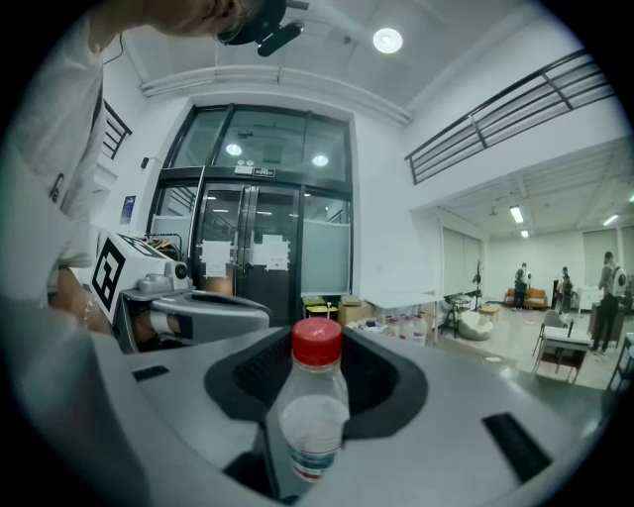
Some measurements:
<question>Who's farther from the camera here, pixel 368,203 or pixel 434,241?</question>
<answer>Pixel 434,241.</answer>
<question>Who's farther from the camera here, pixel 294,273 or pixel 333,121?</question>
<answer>Pixel 333,121.</answer>
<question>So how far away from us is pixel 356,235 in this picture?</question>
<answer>2.48 m.</answer>
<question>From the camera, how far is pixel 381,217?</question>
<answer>2.49 m.</answer>
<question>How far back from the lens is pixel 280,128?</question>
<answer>2.44 m.</answer>
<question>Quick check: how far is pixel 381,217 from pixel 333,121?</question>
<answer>2.62 m.</answer>
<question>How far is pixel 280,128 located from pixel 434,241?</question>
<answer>4.15 m.</answer>
